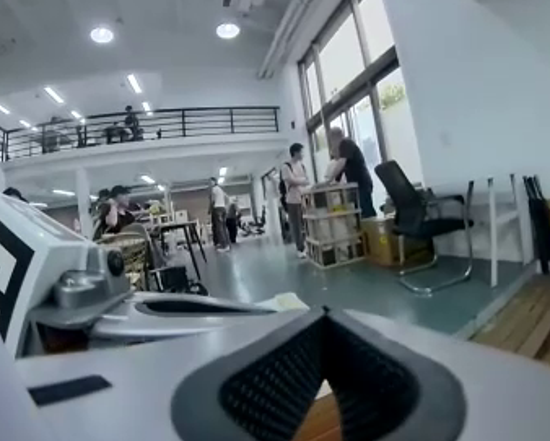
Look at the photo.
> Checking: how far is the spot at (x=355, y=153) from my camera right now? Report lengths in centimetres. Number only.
255
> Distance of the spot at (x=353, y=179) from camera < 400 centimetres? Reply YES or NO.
YES.
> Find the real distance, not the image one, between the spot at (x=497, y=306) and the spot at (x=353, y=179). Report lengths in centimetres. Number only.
189
